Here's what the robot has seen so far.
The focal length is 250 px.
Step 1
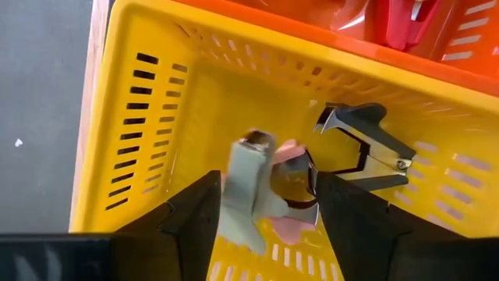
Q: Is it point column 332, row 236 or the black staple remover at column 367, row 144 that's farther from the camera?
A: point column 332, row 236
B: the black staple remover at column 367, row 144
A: B
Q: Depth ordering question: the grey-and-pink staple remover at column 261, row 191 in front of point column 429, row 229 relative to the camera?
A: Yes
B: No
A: B
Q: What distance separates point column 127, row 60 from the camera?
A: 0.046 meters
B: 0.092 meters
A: B
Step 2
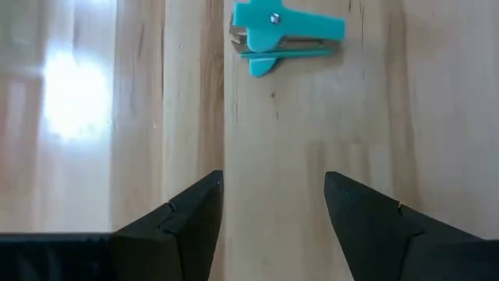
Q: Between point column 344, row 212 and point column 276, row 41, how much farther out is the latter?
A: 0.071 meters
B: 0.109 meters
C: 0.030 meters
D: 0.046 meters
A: C
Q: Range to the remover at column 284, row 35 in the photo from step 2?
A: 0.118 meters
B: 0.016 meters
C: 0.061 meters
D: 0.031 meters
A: A
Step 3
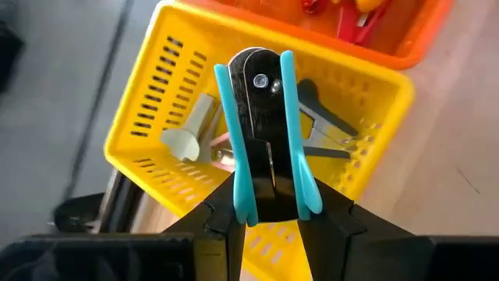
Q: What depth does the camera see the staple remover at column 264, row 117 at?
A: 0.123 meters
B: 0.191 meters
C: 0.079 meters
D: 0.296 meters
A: C
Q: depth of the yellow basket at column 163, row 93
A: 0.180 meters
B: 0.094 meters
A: A
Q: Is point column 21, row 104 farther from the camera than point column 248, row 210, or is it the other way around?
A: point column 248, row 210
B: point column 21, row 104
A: B
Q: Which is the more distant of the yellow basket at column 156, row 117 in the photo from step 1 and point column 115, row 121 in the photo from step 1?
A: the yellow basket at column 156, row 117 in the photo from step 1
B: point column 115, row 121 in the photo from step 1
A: A
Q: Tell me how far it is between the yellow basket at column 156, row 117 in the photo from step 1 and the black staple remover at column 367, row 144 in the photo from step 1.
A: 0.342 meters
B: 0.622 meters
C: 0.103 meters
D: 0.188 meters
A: C
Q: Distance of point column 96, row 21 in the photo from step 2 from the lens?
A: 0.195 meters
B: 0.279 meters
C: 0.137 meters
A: A
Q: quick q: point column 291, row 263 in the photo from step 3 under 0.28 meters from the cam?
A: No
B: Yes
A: B
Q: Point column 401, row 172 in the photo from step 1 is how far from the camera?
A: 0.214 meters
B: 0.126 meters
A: B
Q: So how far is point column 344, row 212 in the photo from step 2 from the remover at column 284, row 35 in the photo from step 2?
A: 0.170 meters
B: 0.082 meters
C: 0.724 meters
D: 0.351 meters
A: B
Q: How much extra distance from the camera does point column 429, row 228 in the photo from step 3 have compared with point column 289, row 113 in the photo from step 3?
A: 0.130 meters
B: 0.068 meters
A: B
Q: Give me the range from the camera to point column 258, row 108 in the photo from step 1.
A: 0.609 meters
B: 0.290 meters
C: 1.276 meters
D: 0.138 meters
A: D
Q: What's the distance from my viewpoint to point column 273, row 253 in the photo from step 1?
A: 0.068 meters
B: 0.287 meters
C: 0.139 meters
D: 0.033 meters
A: C
